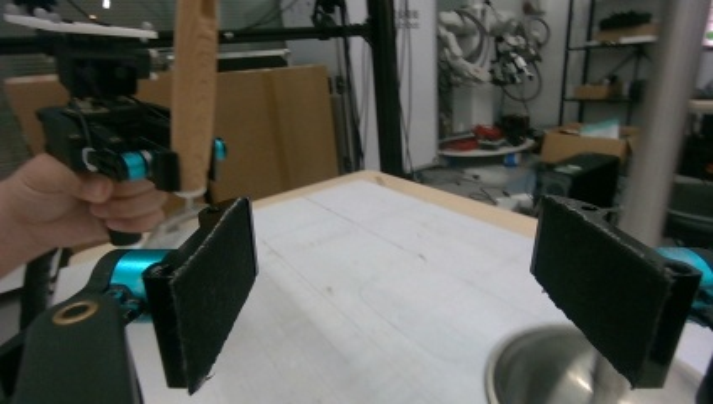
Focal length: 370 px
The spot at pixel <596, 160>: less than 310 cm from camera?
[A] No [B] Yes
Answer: [B] Yes
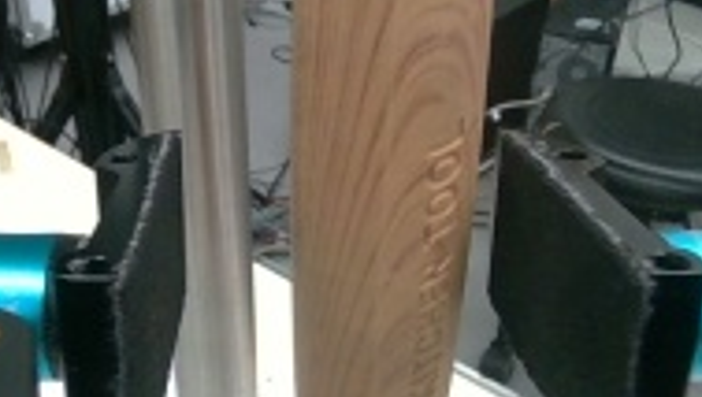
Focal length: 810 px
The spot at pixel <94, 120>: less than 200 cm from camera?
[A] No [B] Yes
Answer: [B] Yes
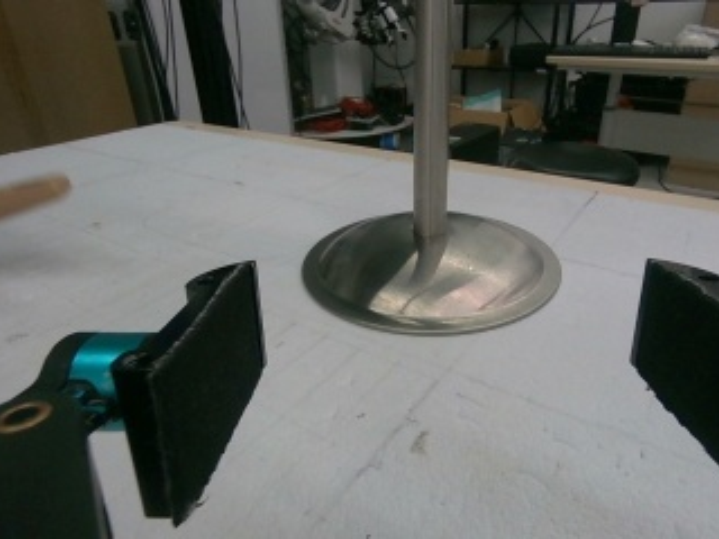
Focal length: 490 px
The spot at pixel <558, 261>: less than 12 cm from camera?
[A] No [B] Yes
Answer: [A] No
